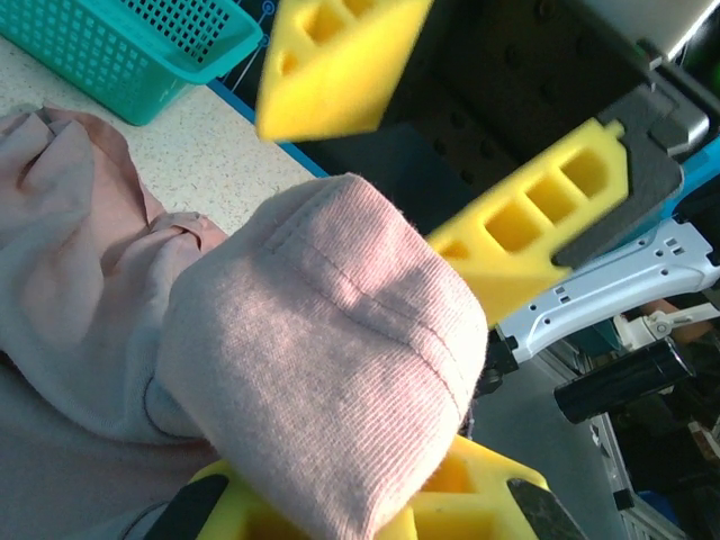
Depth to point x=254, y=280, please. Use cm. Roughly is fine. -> 7 centimetres.
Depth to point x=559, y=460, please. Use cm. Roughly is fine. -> 67 centimetres.
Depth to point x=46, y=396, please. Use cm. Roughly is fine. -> 26 centimetres.
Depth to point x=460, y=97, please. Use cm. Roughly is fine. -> 15 centimetres.
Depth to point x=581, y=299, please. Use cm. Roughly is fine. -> 41 centimetres.
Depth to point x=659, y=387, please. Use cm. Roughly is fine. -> 68 centimetres.
